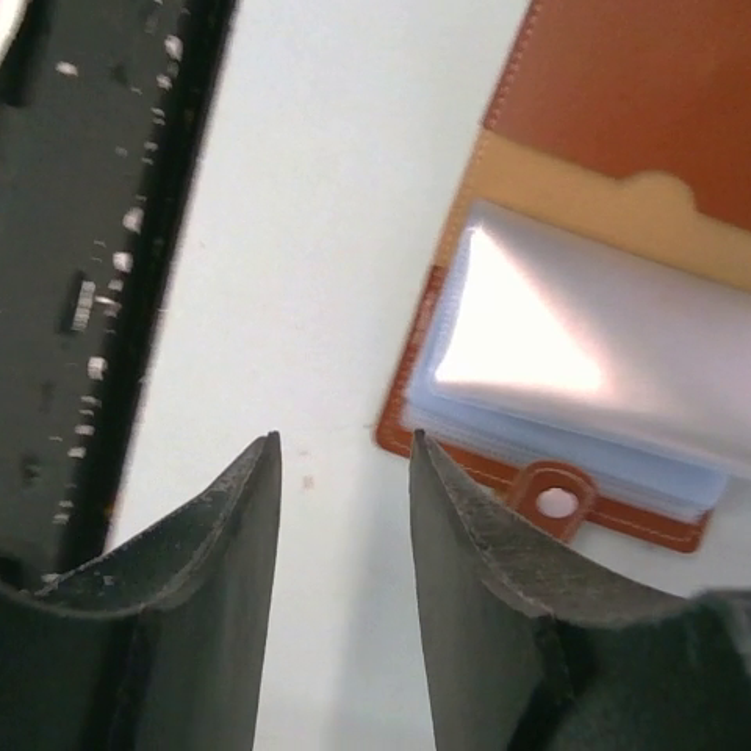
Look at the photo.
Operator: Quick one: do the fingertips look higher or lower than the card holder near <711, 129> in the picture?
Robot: lower
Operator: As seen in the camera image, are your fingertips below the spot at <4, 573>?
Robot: nope
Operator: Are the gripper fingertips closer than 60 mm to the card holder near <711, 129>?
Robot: nope
